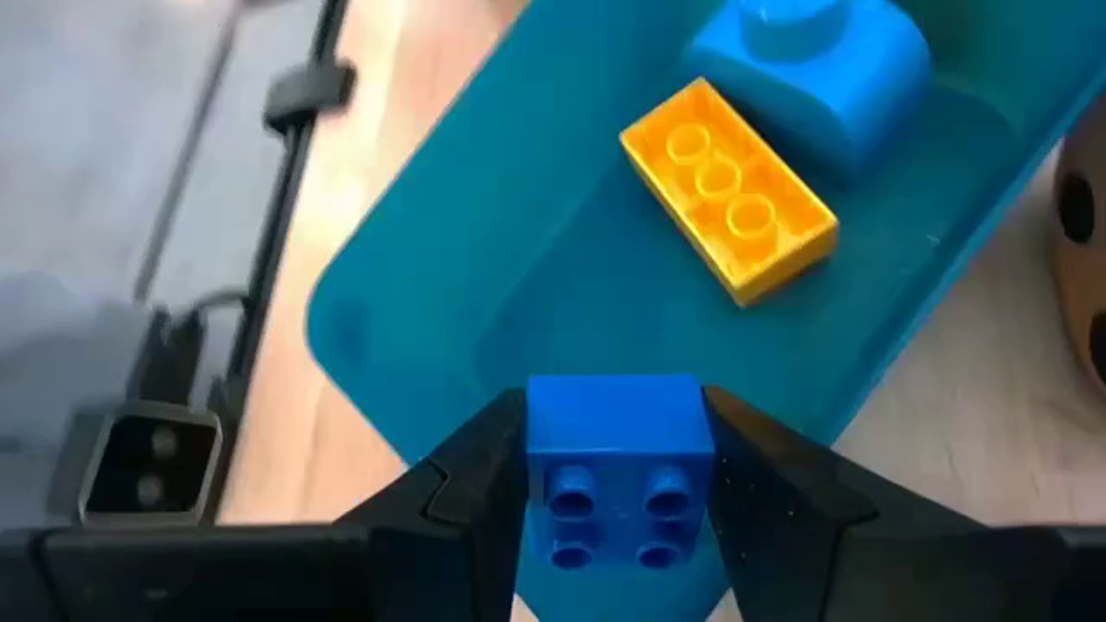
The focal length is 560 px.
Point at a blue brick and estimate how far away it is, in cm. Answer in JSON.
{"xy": [619, 446], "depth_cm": 8.9}
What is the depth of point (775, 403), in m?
0.142
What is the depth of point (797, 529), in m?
0.066
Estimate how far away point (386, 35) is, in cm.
22.7
